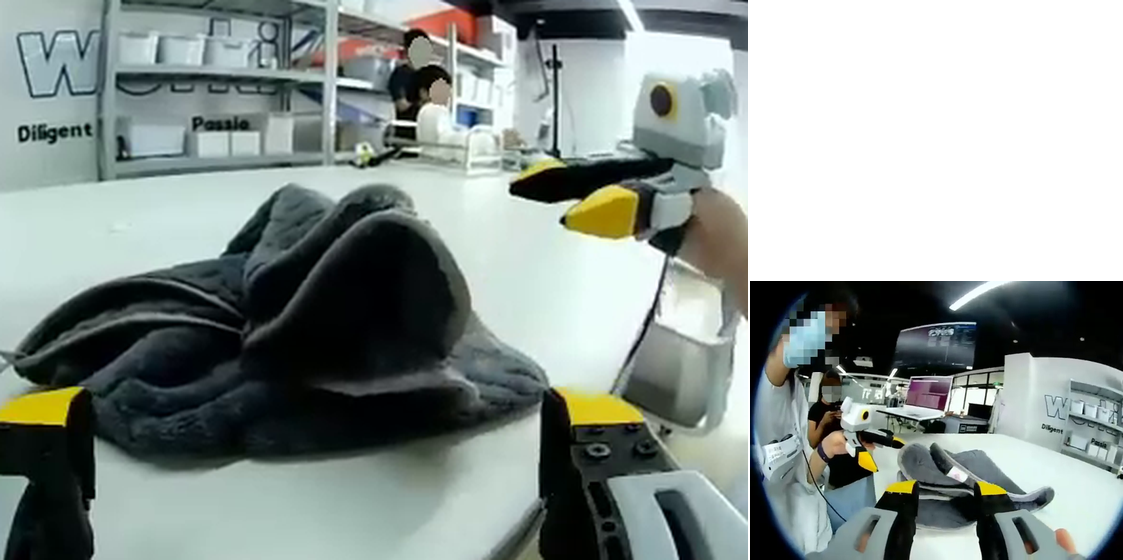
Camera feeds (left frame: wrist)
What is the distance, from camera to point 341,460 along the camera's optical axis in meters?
0.179

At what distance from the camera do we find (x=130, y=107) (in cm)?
219.6

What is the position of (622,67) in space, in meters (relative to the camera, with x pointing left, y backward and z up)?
(-3.656, -4.321, 2.738)

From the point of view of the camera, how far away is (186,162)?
2.226 metres

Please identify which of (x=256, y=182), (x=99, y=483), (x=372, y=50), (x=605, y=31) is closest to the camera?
(x=99, y=483)

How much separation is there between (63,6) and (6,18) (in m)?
0.426

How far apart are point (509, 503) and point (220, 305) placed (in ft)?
0.609

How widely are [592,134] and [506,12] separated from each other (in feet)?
6.871

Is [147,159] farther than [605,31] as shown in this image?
No

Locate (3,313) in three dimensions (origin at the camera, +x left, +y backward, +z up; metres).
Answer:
(0.308, -0.235, -0.044)

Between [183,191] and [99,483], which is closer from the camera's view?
[99,483]

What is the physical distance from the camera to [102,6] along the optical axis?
1.768 meters

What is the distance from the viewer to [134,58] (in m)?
1.764

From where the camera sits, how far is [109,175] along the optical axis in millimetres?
1862

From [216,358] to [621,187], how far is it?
9.57 inches

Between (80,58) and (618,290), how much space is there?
295.3 cm

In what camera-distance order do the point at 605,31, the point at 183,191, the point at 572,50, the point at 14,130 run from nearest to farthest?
1. the point at 183,191
2. the point at 14,130
3. the point at 605,31
4. the point at 572,50

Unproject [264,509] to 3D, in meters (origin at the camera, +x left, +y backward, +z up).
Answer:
(0.041, -0.145, -0.098)

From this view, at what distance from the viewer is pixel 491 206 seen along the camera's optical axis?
0.831 metres

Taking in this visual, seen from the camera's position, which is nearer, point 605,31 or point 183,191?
point 183,191

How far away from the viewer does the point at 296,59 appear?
2988 mm

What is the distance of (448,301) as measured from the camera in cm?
16.4

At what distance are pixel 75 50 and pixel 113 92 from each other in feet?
2.521
